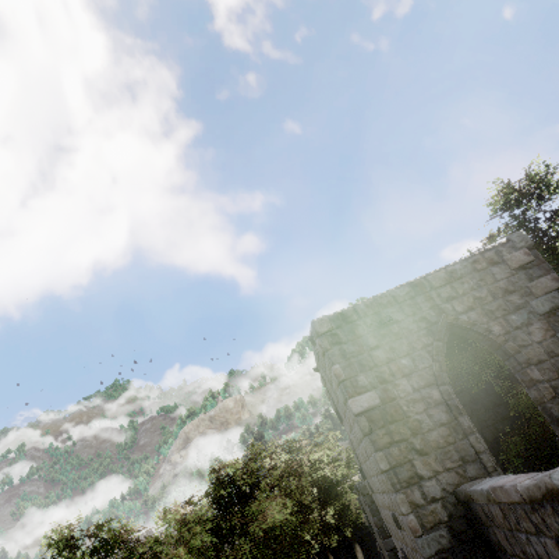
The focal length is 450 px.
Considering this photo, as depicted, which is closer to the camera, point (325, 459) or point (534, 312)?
point (534, 312)

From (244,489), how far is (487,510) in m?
14.7

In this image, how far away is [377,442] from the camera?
33.9 feet

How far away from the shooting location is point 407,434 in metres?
10.4

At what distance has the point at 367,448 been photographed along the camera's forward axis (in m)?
11.2

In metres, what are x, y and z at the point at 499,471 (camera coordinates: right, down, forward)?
(4.55, 4.02, 10.00)

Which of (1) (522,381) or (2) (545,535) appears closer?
(2) (545,535)

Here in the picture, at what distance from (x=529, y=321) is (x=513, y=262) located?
1529 mm

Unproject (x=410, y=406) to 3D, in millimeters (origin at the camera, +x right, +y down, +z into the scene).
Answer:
(2928, 2884, 10612)

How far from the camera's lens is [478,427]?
50.8ft

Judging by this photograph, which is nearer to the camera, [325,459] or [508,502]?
[508,502]

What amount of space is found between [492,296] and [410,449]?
4287 millimetres

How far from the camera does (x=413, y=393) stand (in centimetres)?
1072

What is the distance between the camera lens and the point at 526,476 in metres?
6.89

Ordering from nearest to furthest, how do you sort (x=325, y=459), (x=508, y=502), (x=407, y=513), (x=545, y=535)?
(x=545, y=535) → (x=508, y=502) → (x=407, y=513) → (x=325, y=459)

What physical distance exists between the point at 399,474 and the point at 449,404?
1898mm

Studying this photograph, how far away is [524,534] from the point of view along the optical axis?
7.07m

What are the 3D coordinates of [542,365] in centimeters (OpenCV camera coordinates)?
(587, 194, 1075)

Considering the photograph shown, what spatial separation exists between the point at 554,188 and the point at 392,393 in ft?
25.0

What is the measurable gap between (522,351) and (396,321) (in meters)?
2.76

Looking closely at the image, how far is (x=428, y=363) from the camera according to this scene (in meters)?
11.0

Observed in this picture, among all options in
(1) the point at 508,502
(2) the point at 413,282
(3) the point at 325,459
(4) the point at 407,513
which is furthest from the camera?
(3) the point at 325,459

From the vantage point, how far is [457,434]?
10.3 m
